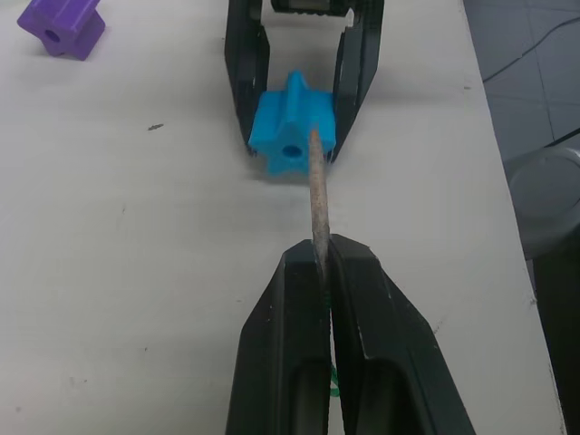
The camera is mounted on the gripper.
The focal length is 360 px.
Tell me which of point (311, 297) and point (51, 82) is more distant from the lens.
Ranking point (311, 297) and point (51, 82) by depth, the farther comes out as point (51, 82).
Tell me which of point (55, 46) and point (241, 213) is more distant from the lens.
Ranking point (55, 46) and point (241, 213) by depth, the farther comes out as point (55, 46).
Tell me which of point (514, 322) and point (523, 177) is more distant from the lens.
Ranking point (514, 322) and point (523, 177) by depth, the farther comes out as point (523, 177).
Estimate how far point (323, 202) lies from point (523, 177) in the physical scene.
The straight-line distance between point (523, 177) and point (323, 202) is 27.1 centimeters.
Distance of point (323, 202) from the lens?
The depth at point (323, 202) is 11.0 centimeters.
